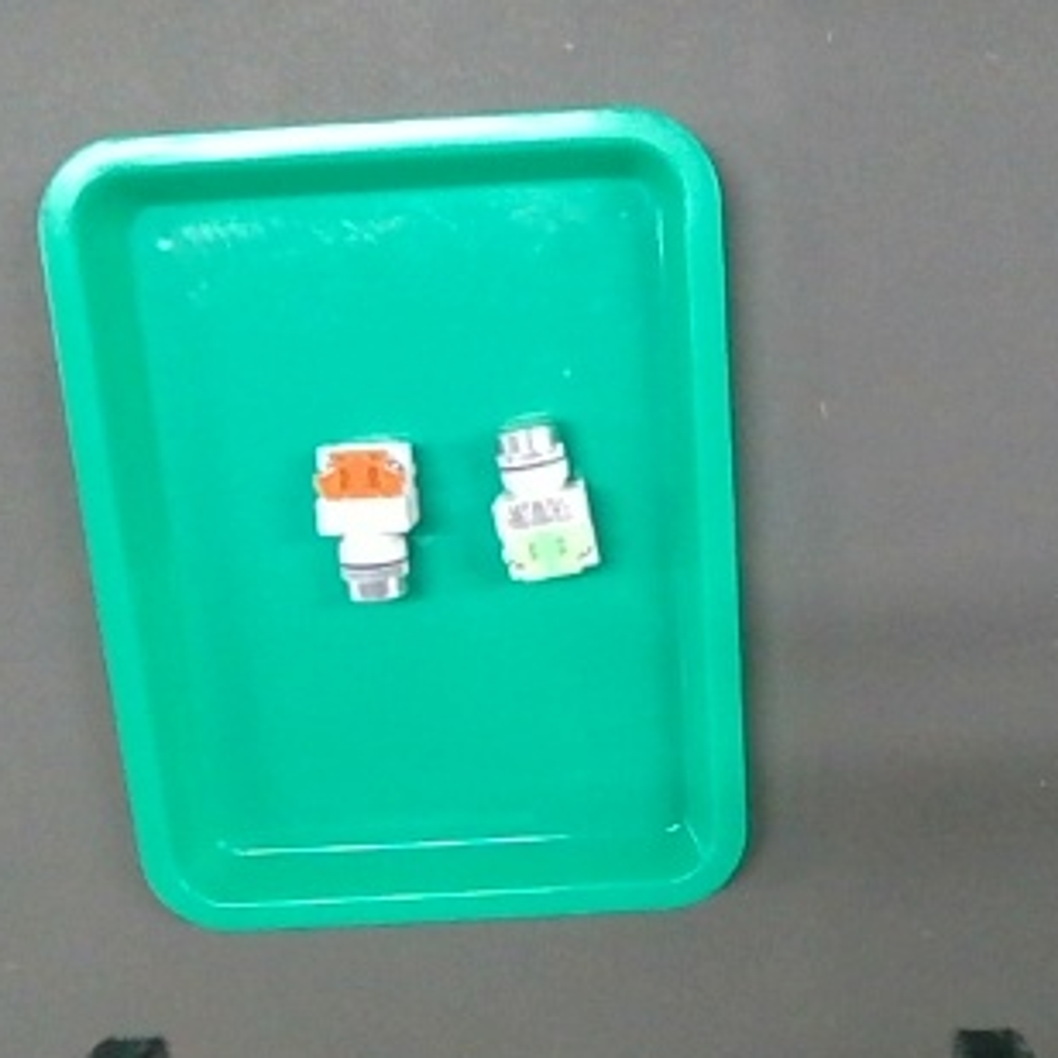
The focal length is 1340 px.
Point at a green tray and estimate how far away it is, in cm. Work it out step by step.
Location: (486, 743)
Edges: (375, 126), (421, 918)
Size in pixels = √((421 - 375)² + (918 - 126)²) = 793 px
Actual size ≈ 33.1 cm
Distance from the camera = focal length × actual size / size in pixels = 1340 × 33.1 / 793 = 55.9 cm
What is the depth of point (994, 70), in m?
0.53
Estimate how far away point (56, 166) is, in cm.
53.2
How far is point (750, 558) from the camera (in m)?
0.57
